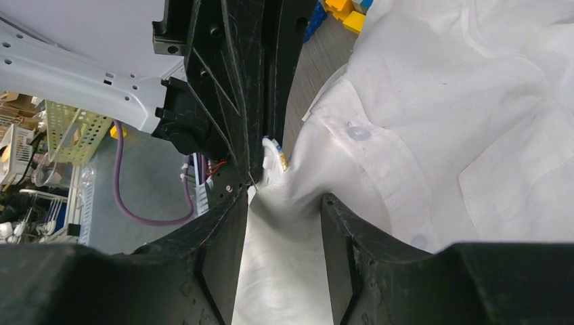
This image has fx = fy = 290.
Prompt: Please report how much more distance separates the camera from point 290,149 than from point 292,249.
Response: Approximately 285 mm.

Prompt: depth from camera for point 341,38
Response: Approximately 469 mm.

Prompt: Could you estimate how far point 458,131 is from the camera?
Response: It's 166 mm away.

Prompt: From this vantage point, how far off is point 42,31?
Response: Estimated at 559 mm.

Prompt: Who is nearer to the camera, point 36,192 or point 215,251?
Response: Point 215,251, it seems.

Prompt: Determine the distance from point 42,31 to point 290,149.
Response: Around 542 mm, point to point.

